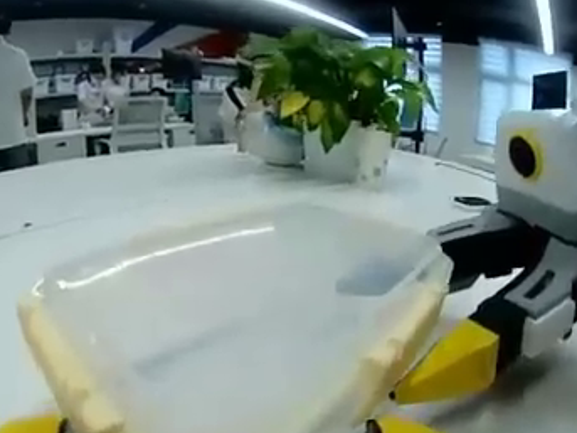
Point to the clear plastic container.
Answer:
[227, 319]

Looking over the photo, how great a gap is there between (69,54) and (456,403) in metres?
5.73

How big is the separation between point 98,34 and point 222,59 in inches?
88.59

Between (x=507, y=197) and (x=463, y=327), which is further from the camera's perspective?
(x=507, y=197)

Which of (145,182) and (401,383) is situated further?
(145,182)

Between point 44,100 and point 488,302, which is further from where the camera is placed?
point 44,100

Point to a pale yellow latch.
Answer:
[69, 381]

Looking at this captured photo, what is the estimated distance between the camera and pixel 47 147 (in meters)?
2.23

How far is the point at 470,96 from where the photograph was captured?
4.91 metres

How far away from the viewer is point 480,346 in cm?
11.9

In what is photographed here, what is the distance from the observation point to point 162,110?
112.72 inches

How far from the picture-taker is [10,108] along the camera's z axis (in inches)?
67.53

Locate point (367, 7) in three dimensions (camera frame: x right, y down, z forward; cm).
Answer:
(129.7, -308.1, 453.8)

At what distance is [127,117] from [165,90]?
2.60 m

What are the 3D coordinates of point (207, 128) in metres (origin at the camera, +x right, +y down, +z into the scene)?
(-0.519, -0.589, 2.275)

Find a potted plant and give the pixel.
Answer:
(337, 91)

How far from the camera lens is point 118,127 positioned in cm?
259.5

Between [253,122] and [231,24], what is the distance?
5.84 meters

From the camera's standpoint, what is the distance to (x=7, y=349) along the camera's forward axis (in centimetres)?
15.0

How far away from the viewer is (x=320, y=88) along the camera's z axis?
0.63 meters
